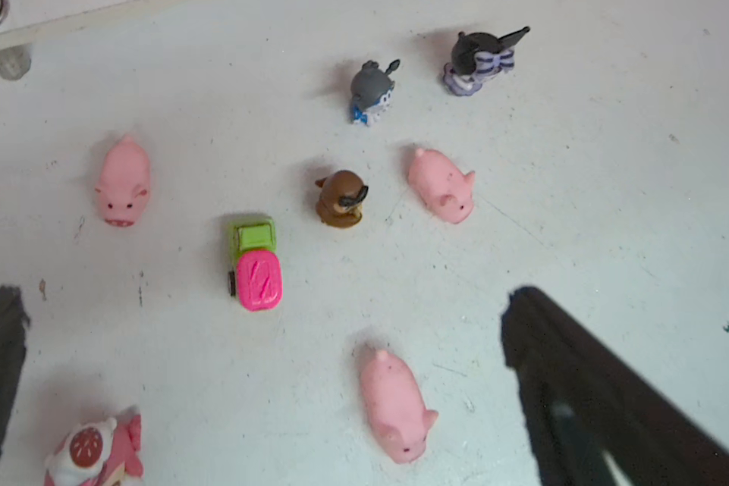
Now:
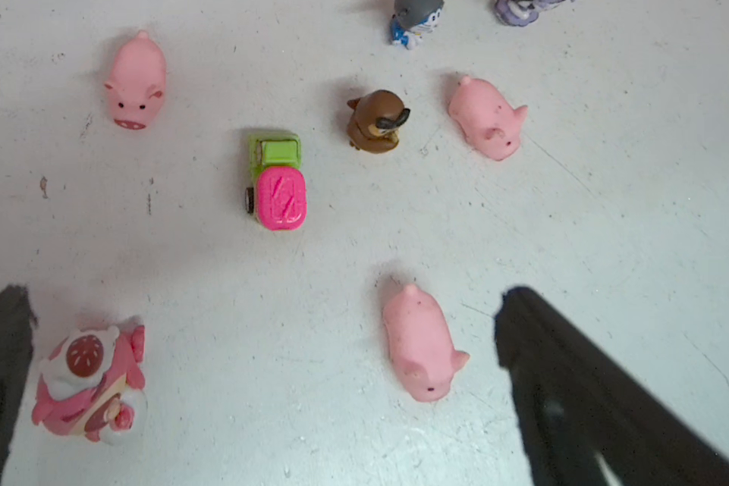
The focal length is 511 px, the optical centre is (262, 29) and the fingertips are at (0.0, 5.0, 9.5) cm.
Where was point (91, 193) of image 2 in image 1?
[86, 291]
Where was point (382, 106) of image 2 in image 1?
[343, 186]
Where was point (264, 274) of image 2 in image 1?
[249, 353]
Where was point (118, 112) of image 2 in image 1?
[108, 212]
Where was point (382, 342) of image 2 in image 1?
[361, 408]
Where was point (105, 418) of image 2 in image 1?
out of view
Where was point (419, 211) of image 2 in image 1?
[388, 279]
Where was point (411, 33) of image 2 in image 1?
[369, 112]
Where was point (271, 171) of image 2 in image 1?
[248, 255]
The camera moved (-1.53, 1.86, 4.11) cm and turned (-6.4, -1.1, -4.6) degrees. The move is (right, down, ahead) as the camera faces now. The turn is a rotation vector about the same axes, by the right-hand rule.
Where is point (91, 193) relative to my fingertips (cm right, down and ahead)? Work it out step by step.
Same point in image 1: (86, 291)
Lens distortion: small, but non-square pixels can throw off triangulation
Depth ≈ 27.3 cm
Right of the camera ≈ -9.2 cm
Down from the camera ≈ 8.2 cm
From the fingertips = (right, down, depth) - fingertips = (-9.2, 8.2, 27.3) - (0.0, 5.0, 9.5) = (-9.2, 3.2, 17.8) cm
Would closing now pinch that exact spot? no
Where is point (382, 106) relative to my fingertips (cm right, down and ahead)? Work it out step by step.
Same point in image 1: (343, 186)
Lens distortion: small
With the camera's turn undone = (343, 186) rotated by (6.4, 1.1, 4.6) degrees = (340, 132)
Parallax in x = 340 - 382 = -42 px
Pixels from centre = 340 - 262 = 78 px
Depth = (focal length × move right - pixels from centre × move ahead) / parallax = (511 × (-1.53) - 78 × 4.11) / (-42) = (-781.83 - 320.58) / (-42) = -1102.41 / (-42) = 26.2 cm
Right of the camera ≈ 6.1 cm
Down from the camera ≈ 3.7 cm
From the fingertips = (right, down, depth) - fingertips = (6.1, 3.7, 26.2) - (0.0, 5.0, 9.5) = (6.1, -1.3, 16.7) cm
Would closing now pinch that exact spot? no
